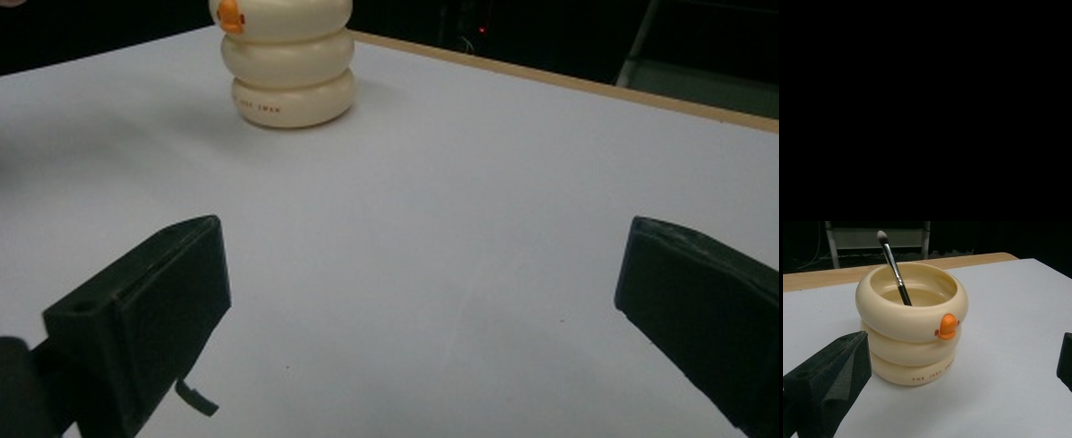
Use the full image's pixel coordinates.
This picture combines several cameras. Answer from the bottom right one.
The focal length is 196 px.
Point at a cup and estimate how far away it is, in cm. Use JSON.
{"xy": [911, 323], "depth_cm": 14.9}
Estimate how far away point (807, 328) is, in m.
0.245
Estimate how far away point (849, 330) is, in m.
0.254
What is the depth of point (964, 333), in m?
0.284
